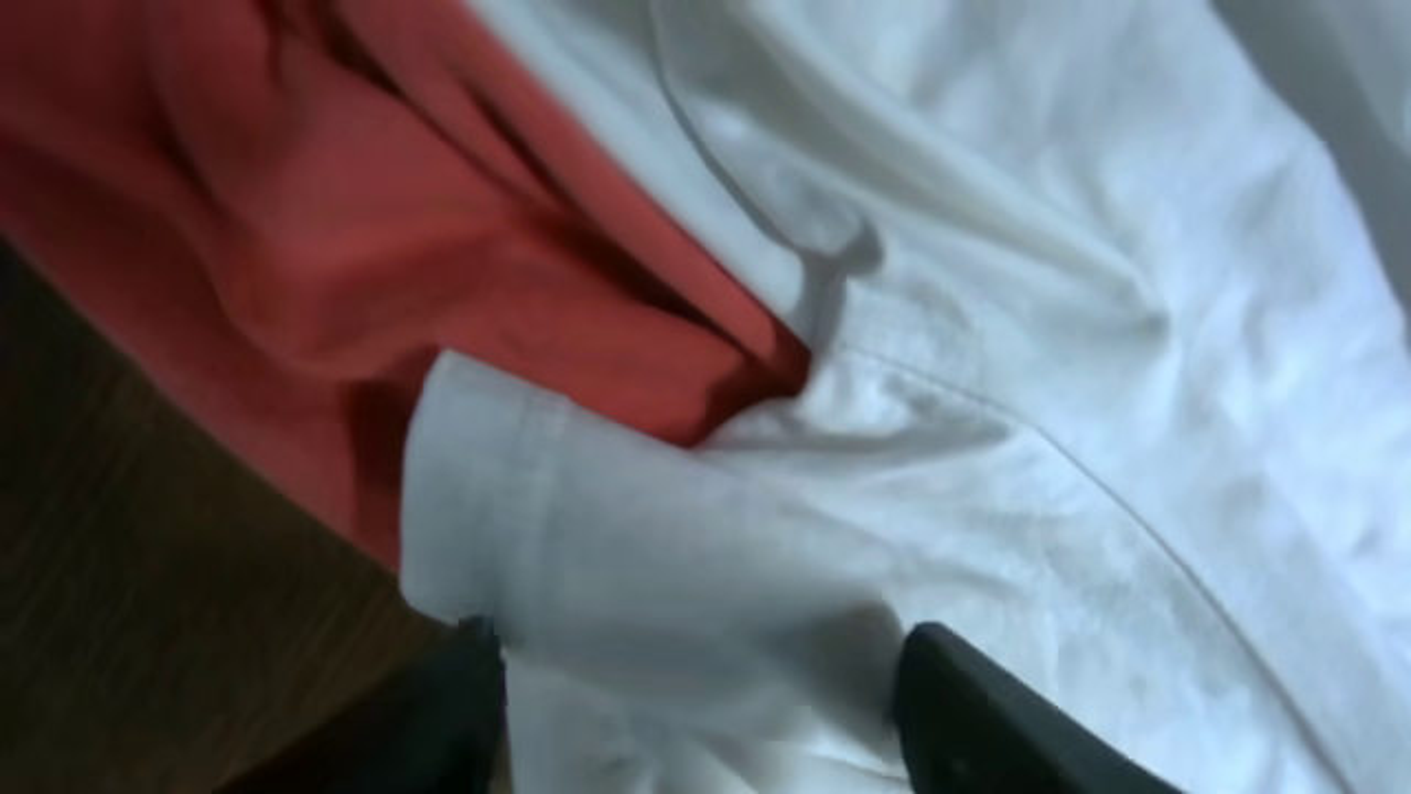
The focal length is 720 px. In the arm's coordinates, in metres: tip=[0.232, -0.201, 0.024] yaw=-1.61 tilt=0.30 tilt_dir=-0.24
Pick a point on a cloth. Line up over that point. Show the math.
Cloth: at (311, 199)
Going straight down, the gripper lands at: (692, 614)
Offset right in the image: about -0.055 m
Offset up in the image: about 0.061 m
Image right, in the arm's axes = (cos(yaw), sin(yaw)) = (cos(-1.61), sin(-1.61)) = (-0.039, -0.999)
Image up, in the arm's axes = (-sin(yaw), cos(yaw)) = (0.999, -0.039)
Move = offset right * image right + offset up * image up = -0.055 * (-0.039, -0.999) + 0.061 * (0.999, -0.039) = (0.063, 0.053) m
Goal = tip + move = (0.232, -0.201) + (0.063, 0.053) = (0.295, -0.148) m
Length of the move = sqrt(0.063^2 + 0.053^2) = 0.082 m
Already lined up (within 0.02 m)? 0.082 >= 0.02, so no
